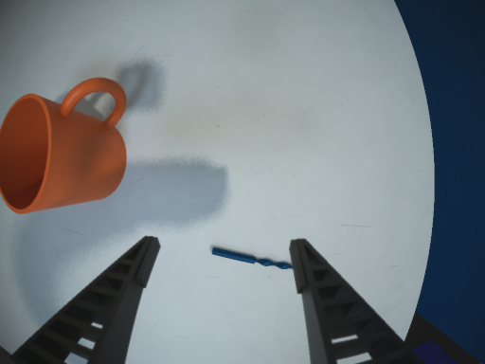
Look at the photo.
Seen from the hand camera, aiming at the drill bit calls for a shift down.
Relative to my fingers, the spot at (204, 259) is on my left.
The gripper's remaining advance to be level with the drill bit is 5 centimetres.
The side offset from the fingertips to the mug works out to 10 centimetres to the left.
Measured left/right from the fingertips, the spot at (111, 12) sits 15 centimetres to the left.
